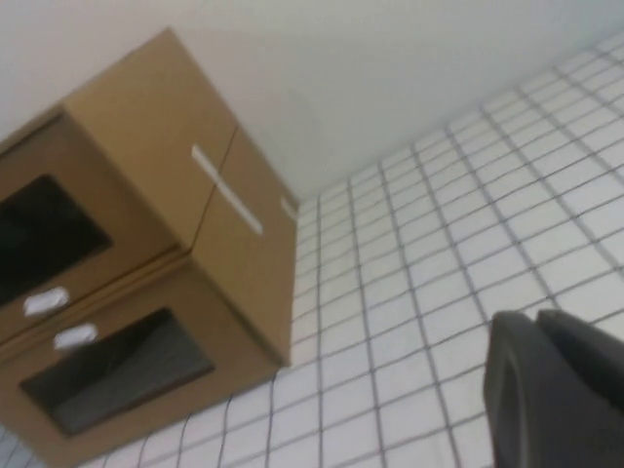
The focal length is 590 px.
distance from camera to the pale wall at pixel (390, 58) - 0.73 meters
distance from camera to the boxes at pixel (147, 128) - 0.50 meters
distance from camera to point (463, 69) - 0.73 meters
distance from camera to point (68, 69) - 0.74 meters
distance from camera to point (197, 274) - 0.46 meters
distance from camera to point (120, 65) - 0.53 meters
